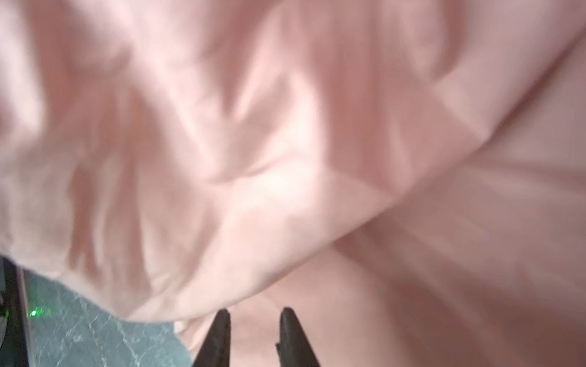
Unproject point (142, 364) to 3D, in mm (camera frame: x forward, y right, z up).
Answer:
(199, -112, -124)

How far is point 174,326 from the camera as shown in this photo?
0.193 meters

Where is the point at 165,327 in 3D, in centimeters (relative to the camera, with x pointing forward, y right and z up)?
(20.2, -9.6, -10.0)

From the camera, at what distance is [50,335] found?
227mm

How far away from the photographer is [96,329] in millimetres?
216

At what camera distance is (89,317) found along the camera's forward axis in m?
0.222

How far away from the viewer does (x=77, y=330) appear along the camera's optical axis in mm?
221

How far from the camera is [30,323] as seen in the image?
23.6 cm

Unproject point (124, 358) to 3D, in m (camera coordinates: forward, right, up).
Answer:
(0.203, -0.129, -0.125)

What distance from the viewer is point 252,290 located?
101mm

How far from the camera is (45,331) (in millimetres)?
229

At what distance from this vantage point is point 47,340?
0.743 feet
